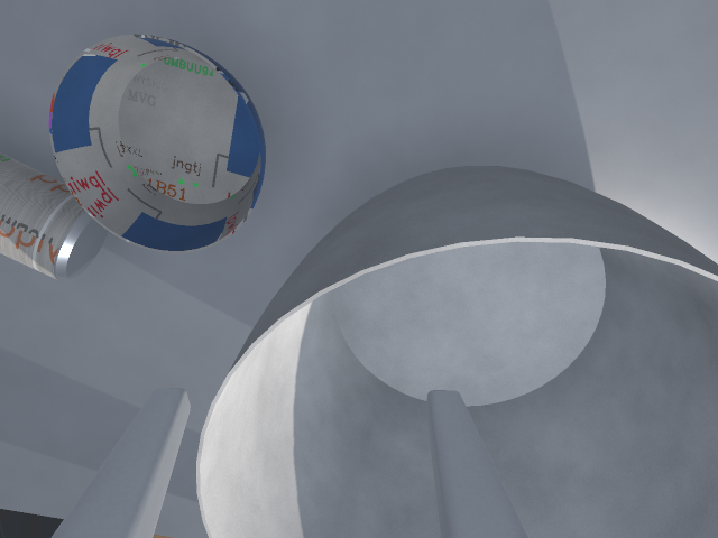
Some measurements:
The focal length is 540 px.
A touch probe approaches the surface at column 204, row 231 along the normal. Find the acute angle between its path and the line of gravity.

76 deg

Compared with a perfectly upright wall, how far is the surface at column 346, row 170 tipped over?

90 deg

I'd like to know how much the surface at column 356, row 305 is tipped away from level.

0 deg

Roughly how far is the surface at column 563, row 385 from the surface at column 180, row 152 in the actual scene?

11 in

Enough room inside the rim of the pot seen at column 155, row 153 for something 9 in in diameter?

no

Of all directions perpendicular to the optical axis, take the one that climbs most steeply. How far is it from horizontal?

26 deg

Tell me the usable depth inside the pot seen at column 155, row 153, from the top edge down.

2 in

